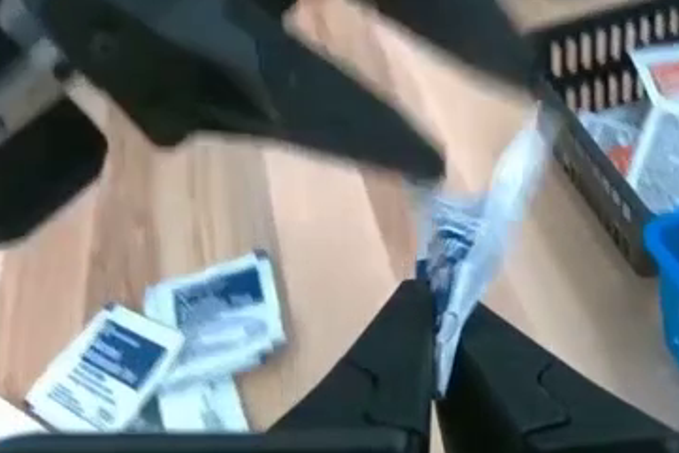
Suppose you trimmed away the right half of the picture. Would most of the small white packet @ (93,389) remain?
yes
In a left-to-right scan of the image, is the small white packet @ (93,389) met before or after the midpoint?
before
